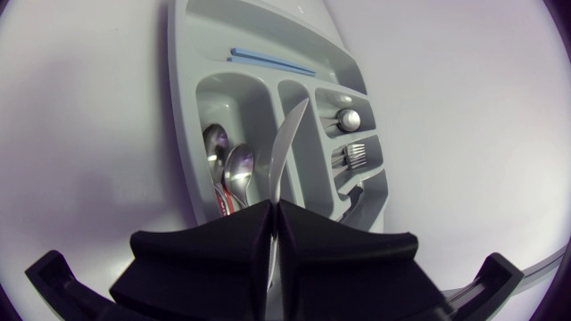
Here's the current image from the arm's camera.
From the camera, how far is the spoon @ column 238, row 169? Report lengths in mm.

Roughly 143 mm from the viewpoint.

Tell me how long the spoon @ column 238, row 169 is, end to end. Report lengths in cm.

Estimated 3.8 cm.

